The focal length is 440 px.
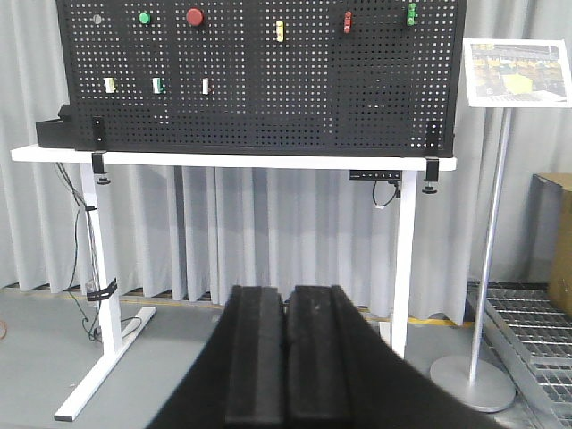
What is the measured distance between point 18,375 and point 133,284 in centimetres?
64.4

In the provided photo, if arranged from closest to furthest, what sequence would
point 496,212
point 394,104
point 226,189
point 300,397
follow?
point 300,397
point 394,104
point 496,212
point 226,189

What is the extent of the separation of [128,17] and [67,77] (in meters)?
0.228

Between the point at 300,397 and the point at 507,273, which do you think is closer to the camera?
the point at 300,397

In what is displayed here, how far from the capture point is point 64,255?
2.146 m

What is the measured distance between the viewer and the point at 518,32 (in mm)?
1717

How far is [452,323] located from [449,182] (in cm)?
63.1

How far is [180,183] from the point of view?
1.933 metres

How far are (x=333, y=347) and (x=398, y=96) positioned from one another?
108.4 centimetres

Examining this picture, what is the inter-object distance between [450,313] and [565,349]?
1.660 feet

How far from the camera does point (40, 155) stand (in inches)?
47.46

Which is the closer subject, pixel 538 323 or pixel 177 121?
pixel 177 121

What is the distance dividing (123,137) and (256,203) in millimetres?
802

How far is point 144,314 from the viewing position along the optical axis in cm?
197.9

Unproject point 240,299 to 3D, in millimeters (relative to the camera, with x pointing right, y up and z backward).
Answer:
(-11, -24, -105)

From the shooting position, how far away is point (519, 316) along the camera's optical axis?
5.508ft

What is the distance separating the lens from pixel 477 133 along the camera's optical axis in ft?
5.561

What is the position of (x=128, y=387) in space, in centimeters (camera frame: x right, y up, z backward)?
(-54.8, -65.3, -155.8)

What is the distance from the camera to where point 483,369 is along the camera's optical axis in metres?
1.577

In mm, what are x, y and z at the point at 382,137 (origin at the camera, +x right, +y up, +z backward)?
(248, 161, -1127)

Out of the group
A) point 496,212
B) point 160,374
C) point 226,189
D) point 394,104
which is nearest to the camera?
point 394,104

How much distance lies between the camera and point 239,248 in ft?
6.559

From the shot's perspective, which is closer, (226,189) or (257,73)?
(257,73)
